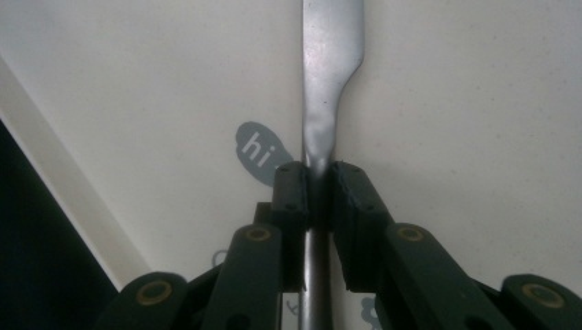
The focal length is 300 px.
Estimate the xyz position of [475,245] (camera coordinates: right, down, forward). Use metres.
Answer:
(0.064, 0.028, 0.103)

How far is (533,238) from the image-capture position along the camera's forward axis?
9.8cm

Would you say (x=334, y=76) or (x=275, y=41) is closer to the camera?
(x=334, y=76)

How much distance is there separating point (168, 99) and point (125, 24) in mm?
42

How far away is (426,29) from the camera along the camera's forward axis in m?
0.104

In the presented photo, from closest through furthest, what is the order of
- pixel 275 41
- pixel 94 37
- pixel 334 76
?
pixel 334 76 < pixel 275 41 < pixel 94 37

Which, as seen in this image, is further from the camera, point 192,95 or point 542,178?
point 192,95

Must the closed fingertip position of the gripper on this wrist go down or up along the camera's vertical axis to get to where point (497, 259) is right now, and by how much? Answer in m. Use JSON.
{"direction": "down", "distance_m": 0.026}

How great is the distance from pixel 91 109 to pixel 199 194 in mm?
70

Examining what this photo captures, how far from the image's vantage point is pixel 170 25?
0.426ft

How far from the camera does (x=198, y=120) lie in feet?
0.421

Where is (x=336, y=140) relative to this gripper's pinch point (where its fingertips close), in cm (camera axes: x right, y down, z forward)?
(0.6, -1.4, -1.7)

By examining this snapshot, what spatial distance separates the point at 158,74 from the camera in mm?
132

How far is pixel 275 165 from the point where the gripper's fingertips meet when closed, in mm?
18

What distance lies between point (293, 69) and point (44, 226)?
158 millimetres

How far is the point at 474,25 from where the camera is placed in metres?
0.101

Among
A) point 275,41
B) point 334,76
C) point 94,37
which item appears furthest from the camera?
point 94,37

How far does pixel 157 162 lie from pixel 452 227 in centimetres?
12.3

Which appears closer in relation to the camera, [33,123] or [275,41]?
[275,41]

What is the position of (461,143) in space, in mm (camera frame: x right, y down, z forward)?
(59, -7, 103)

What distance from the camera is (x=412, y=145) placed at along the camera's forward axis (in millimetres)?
107

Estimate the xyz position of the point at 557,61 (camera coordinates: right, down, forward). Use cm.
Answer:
(8.6, -3.3, 9.5)

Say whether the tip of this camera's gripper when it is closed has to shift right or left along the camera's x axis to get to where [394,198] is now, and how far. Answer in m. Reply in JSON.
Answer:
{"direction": "right", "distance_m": 0.029}

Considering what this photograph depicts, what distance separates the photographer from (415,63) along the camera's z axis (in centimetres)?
10.6

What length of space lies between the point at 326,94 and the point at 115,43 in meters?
0.109

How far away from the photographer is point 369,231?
0.072 m
